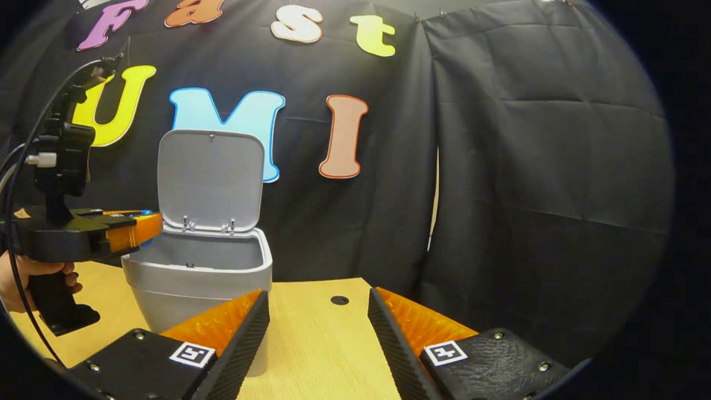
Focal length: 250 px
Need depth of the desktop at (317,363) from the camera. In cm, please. 34.1
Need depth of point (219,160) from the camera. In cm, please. 35.1
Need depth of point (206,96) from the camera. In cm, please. 49.7
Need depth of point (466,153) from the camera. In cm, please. 70.6
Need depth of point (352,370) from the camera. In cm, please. 33.9
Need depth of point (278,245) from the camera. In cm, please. 70.2
